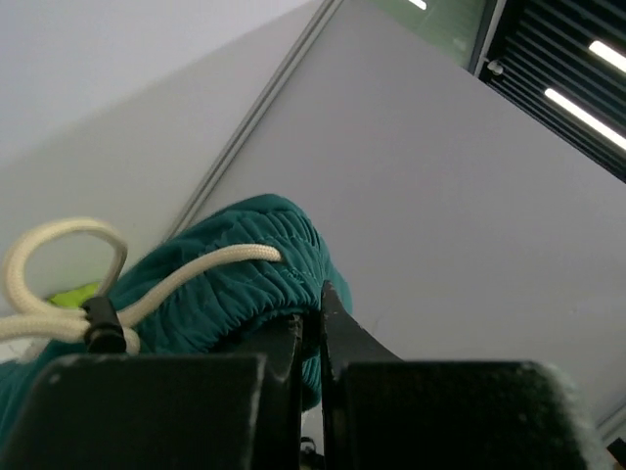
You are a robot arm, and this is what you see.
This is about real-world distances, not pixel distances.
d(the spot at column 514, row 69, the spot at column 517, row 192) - 2739 mm
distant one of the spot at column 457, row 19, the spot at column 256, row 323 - the spot at column 457, row 19
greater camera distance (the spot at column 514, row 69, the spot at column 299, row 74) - the spot at column 514, row 69
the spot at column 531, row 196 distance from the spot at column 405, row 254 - 284 mm
